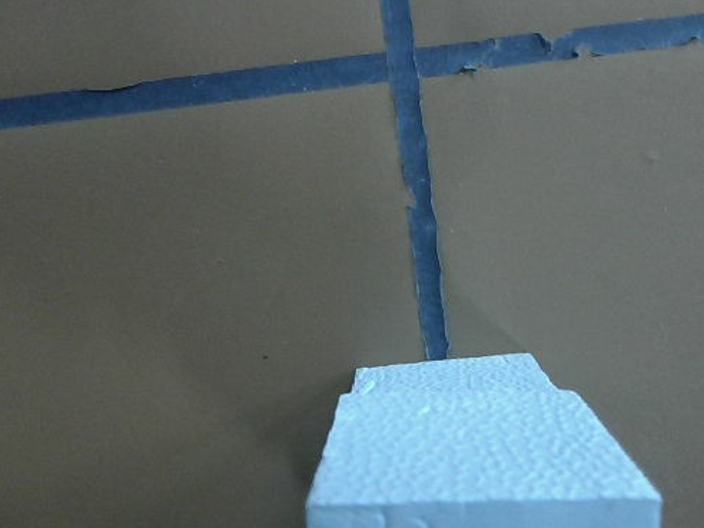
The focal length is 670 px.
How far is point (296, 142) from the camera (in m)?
0.223
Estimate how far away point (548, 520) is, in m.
0.121
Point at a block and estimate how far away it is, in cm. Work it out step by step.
Location: (450, 467)
Endpoints: (322, 460), (631, 460)
Span in the image = 631 - 322 = 309 px
Real span ≈ 6.3 cm
Distance from the camera = focal length · real span / span in the image = 670 · 6.3 / 309 = 13.7 cm
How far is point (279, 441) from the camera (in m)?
0.229
